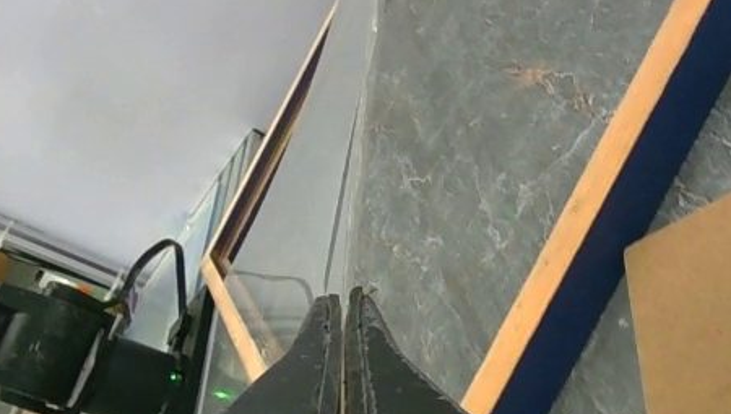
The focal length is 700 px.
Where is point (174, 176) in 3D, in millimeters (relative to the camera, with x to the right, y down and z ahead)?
(-220, -35, 804)

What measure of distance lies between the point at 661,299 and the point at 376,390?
0.411 feet

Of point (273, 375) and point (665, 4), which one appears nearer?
point (273, 375)

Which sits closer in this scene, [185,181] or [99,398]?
[99,398]

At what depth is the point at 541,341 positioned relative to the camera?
0.682 ft

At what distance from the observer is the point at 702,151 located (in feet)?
0.68

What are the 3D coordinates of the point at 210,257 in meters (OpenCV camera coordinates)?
(-0.132, 0.043, 0.594)

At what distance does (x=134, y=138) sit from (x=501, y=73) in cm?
53.6

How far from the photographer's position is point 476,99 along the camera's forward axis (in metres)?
0.34

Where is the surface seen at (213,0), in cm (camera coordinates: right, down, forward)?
(-14.3, -19.4, 66.3)

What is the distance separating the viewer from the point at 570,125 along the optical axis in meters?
0.27

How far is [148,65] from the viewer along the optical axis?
2.323ft

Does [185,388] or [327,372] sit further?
[185,388]

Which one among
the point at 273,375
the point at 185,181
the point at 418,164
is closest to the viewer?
the point at 273,375

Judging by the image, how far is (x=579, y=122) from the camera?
0.27 meters

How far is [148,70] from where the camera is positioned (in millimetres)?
712

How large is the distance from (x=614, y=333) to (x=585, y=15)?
0.15 metres

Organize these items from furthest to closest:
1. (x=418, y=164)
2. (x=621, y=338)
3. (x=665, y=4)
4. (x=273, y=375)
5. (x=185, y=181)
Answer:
1. (x=185, y=181)
2. (x=418, y=164)
3. (x=665, y=4)
4. (x=621, y=338)
5. (x=273, y=375)

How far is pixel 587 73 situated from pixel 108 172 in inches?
25.39

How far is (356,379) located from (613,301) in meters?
0.14

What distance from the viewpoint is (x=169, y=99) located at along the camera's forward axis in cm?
73.6

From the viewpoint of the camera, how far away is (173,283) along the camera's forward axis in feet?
2.47
